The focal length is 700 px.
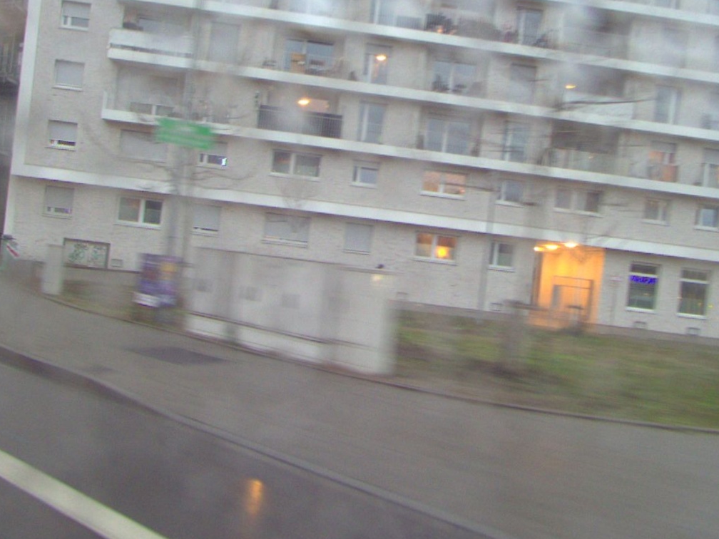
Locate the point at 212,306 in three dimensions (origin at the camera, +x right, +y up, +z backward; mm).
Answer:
(-2360, -569, -11336)

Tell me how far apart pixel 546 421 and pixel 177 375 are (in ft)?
13.8

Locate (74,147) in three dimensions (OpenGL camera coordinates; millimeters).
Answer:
(-13608, 5600, -33783)

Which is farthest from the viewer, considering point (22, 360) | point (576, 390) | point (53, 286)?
point (53, 286)

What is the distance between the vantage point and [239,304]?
10905mm

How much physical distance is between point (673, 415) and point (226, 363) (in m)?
5.74

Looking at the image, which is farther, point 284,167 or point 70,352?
point 284,167

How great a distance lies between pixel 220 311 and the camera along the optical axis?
36.6ft

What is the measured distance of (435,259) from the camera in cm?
3536

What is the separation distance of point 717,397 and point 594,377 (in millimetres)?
1893

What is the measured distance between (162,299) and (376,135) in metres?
23.1

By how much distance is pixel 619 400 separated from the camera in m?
9.39

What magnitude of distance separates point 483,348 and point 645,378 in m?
3.59

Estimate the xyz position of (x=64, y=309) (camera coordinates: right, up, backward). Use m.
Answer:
(-5.56, -0.73, -13.33)

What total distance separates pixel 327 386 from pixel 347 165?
26.7 metres

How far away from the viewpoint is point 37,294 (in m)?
16.0

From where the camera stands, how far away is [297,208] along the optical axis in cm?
3414

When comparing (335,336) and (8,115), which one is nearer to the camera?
(335,336)

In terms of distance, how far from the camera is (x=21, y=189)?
33966mm

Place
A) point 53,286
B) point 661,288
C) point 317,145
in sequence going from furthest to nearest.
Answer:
point 661,288, point 317,145, point 53,286

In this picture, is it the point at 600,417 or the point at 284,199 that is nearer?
the point at 600,417

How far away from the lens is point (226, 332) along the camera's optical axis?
11.1 meters

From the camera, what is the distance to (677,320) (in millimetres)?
35875
